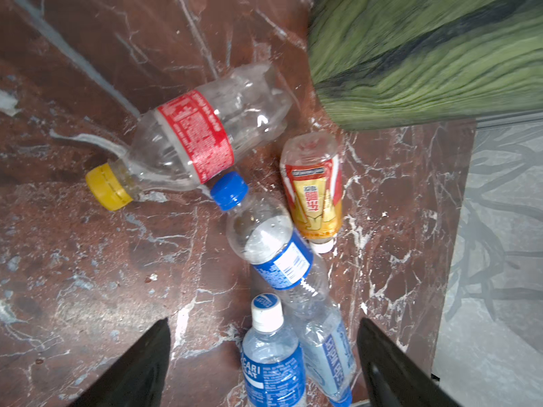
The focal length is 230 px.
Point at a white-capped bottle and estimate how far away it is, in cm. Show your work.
Location: (272, 352)
Edges: (241, 356), (301, 348)
Size in the image = sqrt((301 - 241)^2 + (356 - 348)^2) = 61 px
Real size: about 5.8 cm
Distance from the camera = focal length * real size / size in the image = 230 * 5.8 / 61 = 21.9 cm
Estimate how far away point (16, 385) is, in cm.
15.4
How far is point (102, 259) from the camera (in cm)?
17.7
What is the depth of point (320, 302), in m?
0.25
